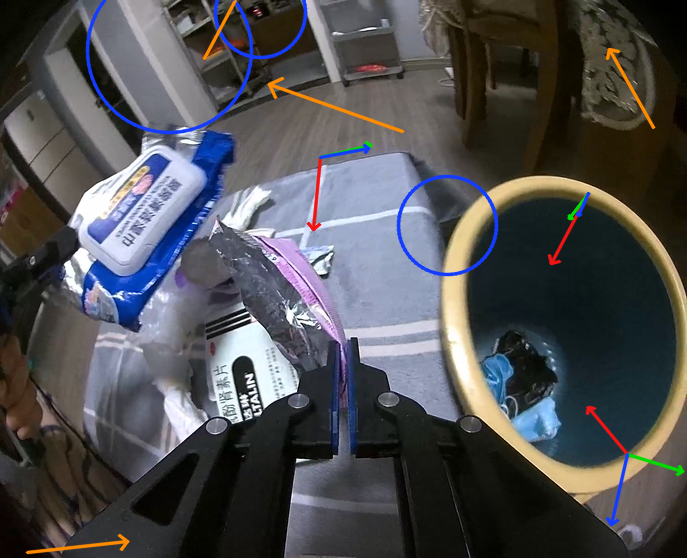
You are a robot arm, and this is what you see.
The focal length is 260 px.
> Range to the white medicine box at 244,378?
6.8 inches.
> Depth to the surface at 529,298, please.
11.8 inches.
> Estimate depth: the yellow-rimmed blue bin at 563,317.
10.9 inches.
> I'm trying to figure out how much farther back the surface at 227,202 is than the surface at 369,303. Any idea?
5.6 inches.
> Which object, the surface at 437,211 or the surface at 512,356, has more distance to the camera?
The surface at 437,211.
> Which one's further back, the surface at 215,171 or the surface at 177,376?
The surface at 177,376.
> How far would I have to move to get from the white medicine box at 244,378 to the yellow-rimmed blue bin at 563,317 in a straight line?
15.5 inches.
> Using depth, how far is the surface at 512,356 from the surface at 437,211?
9.8 inches.
